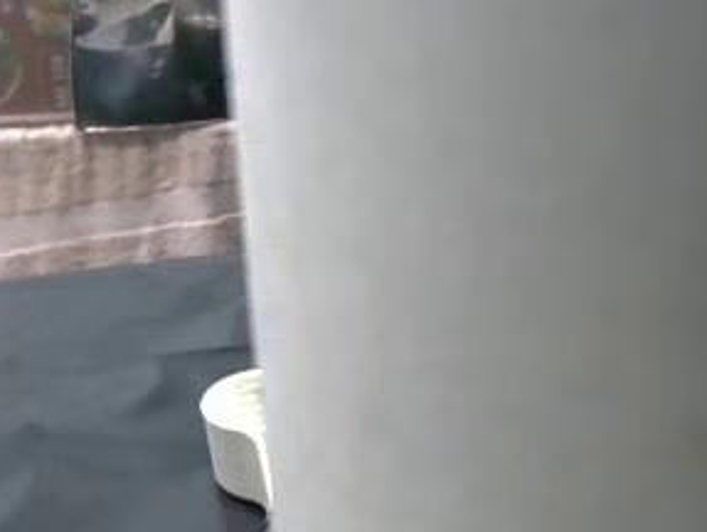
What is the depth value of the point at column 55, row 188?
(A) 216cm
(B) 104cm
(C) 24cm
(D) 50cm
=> (B) 104cm
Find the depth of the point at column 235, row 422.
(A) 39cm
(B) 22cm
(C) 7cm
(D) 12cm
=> (A) 39cm
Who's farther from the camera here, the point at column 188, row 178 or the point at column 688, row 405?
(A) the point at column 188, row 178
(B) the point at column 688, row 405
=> (A) the point at column 188, row 178
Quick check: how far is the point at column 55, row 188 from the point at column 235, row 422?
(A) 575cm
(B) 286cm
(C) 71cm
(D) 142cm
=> (C) 71cm
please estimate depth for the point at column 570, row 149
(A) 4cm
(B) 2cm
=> (A) 4cm
